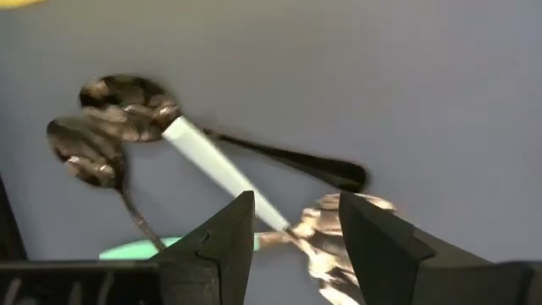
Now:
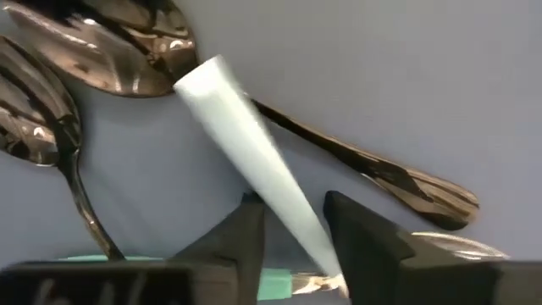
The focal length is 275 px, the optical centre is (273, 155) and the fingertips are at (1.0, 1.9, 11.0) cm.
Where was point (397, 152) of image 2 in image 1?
[315, 147]
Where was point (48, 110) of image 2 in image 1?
[107, 155]
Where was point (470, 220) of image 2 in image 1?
[368, 185]
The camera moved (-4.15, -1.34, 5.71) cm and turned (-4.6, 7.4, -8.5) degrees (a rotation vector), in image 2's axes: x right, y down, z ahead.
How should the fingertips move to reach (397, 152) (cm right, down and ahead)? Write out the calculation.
Same point in image 1: (315, 147)
Lens distortion: small
Corrected for the turn = (315, 147) rotated by (4.6, -7.4, 8.5) degrees = (282, 129)
Disparity in x = 282 - 397 = -115 px
Pixels from centre = 282 - 273 = 9 px
Depth = (focal length × move right - pixels from centre × move ahead) / disparity = (275 × (-4.15) - 9 × 5.71) / (-115) = (-1141.25 - 51.39) / (-115) = -1192.64 / (-115) = 10.4 cm
Right of the camera = (x - centre x) × depth / focal length = (397 - 273) × 10.4 / 275 = 4.7 cm
Down from the camera = (y - centre y) × depth / focal length = (152 - 155) × 10.4 / 275 = -0.1 cm
Offset = (right, down, depth) - fingertips = (4.7, -0.1, 10.4) - (1.0, 1.9, 11.0) = (3.7, -2.0, -0.6) cm
Between the fingers? no
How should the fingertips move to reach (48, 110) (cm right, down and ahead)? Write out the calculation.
Same point in image 1: (107, 155)
Lens distortion: small
Corrected for the turn = (107, 155) rotated by (4.6, -7.4, 8.5) degrees = (57, 102)
Disparity in x = 57 - 48 = 9 px, too small to triangulate
Depth ≈ 9.7 cm
Right of the camera = (x - centre x) × depth / focal length = (48 - 273) × 9.7 / 275 = -7.9 cm
Down from the camera = (y - centre y) × depth / focal length = (110 - 155) × 9.7 / 275 = -1.6 cm
Offset = (right, down, depth) - fingertips = (-7.9, -1.6, 9.7) - (1.0, 1.9, 11.0) = (-8.9, -3.5, -1.3) cm
Between the fingers? no
